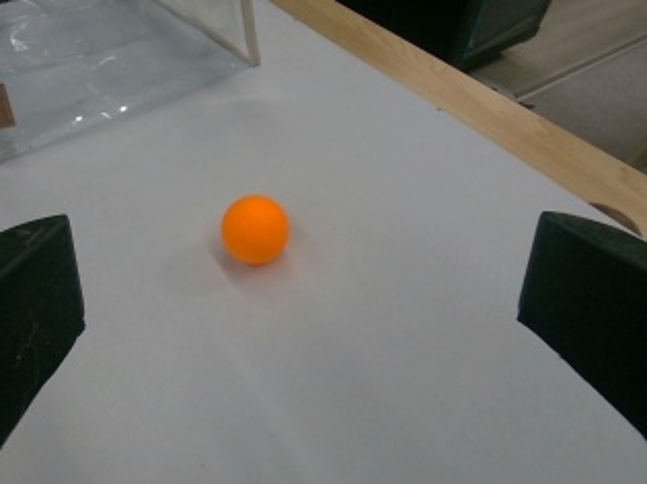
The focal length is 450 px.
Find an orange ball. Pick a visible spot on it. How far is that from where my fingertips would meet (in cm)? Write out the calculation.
Where the fingertips would meet: at (303, 263), depth ≈ 11.2 cm
Orange ball: at (255, 226), depth ≈ 24.7 cm
Forward = object depth - fingertip depth = 24.7 - 11.2 = 13.5 cm
Right of the fingertips ≈ -1.6 cm
Down from the fingertips ≈ -1.3 cm
Straight-line distance = √(forward² + right² + down²) = √(13.5² + (-1.6)² + (-1.3)²) = 13.7 cm
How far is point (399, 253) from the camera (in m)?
0.279
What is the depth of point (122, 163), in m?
0.328
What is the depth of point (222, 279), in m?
0.263
